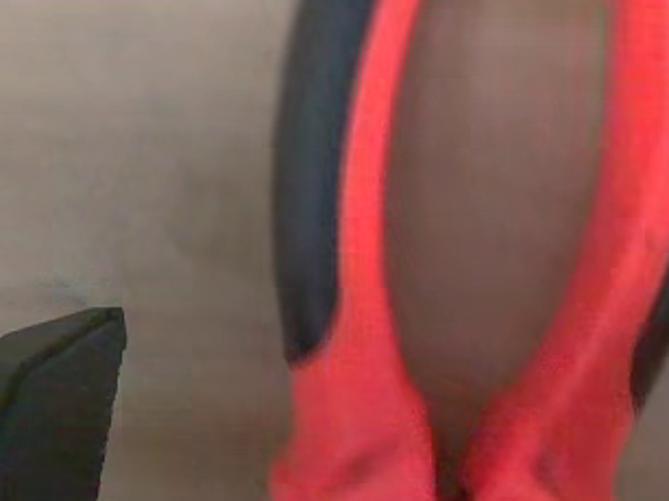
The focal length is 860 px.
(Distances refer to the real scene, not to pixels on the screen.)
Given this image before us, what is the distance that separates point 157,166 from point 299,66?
27 mm

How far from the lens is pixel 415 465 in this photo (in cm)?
9.9

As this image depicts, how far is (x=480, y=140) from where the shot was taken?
10.5cm

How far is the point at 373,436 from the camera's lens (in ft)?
0.323

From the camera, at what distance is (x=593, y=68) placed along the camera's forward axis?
0.103 m

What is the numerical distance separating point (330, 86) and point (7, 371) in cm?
4.4

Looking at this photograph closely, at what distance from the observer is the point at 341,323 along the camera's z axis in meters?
0.096

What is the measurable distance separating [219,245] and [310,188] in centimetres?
2.3

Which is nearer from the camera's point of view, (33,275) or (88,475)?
(88,475)

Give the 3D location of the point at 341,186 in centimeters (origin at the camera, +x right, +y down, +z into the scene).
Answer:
(0.1, -0.7, 9.4)

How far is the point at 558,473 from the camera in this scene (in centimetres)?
10.0

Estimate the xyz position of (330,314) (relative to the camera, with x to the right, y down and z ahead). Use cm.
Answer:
(-0.1, 0.7, 9.6)

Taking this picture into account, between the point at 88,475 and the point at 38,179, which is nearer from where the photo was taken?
the point at 88,475

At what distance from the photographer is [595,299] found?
0.098m

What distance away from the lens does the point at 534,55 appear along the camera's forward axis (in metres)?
0.104

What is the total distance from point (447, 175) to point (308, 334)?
0.087ft

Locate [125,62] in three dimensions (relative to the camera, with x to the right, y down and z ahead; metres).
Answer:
(-0.027, -0.024, 0.110)

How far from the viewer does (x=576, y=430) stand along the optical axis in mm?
99

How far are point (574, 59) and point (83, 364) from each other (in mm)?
66
